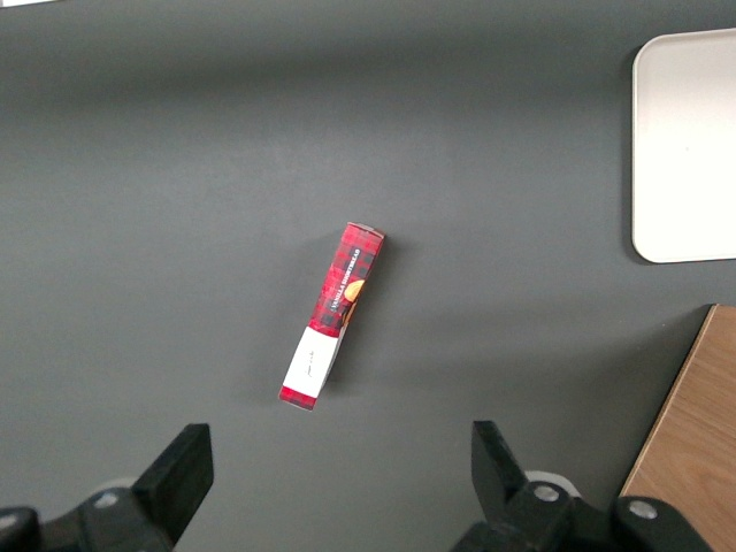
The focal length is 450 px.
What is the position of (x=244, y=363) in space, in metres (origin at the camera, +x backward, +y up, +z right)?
(-0.583, -0.107, -0.166)

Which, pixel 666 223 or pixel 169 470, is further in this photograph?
pixel 666 223

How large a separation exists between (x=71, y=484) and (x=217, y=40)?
624mm

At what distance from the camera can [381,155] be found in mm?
541

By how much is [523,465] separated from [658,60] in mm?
529

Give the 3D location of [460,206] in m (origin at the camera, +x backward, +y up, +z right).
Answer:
(-0.546, 0.093, 0.109)

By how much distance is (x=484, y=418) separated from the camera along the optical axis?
0.59m

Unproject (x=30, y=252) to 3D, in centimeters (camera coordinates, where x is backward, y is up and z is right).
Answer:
(-57.1, 3.8, -43.9)

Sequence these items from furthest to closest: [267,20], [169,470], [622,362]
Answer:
[622,362] > [267,20] > [169,470]

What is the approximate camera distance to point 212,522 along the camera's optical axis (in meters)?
0.62

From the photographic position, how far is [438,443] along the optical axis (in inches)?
23.25

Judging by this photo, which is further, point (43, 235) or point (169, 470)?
point (43, 235)

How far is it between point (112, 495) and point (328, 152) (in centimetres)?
48.8

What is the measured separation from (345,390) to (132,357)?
284mm

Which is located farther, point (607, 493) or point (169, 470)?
point (607, 493)

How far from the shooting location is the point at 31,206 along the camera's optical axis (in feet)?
1.84

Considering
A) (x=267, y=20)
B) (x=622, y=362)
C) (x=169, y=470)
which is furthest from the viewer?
(x=622, y=362)

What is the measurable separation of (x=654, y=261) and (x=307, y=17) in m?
0.51

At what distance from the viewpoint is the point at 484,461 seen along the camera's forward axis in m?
0.12

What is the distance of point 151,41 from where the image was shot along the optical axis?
1.748 feet

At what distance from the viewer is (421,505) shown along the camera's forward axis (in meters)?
0.61

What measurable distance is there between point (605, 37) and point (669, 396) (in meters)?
0.44

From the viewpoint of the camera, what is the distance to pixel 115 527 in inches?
3.52
